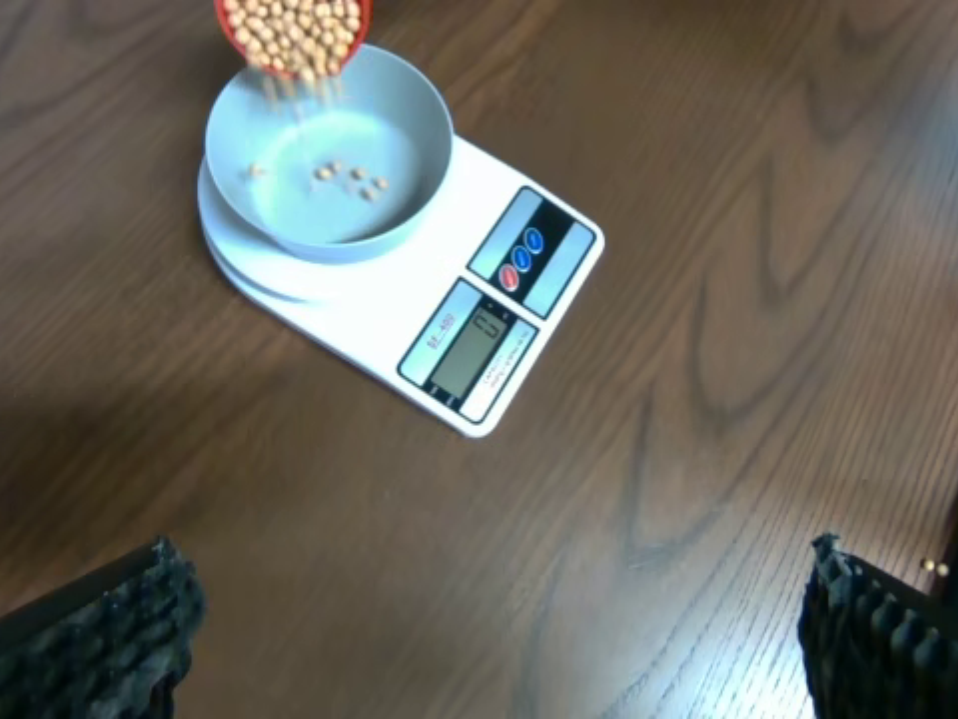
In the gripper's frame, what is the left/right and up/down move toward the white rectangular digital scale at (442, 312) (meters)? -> The sideways and vertical offset from the gripper's axis to the white rectangular digital scale at (442, 312) is 0.036 meters to the left and 0.064 meters down.
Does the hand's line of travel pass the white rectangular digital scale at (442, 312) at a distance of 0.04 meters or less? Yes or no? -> No
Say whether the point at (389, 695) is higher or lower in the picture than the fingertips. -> In the picture, the point at (389, 695) appears lower than the fingertips.
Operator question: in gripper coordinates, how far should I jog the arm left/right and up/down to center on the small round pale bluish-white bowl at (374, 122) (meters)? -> It's 0.075 meters to the left and 0.032 meters up.
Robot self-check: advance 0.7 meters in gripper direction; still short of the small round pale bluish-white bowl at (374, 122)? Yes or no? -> No
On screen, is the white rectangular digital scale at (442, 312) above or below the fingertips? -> The white rectangular digital scale at (442, 312) appears above the fingertips in the shot.
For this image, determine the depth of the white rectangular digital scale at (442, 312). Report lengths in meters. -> Approximately 0.364 meters.
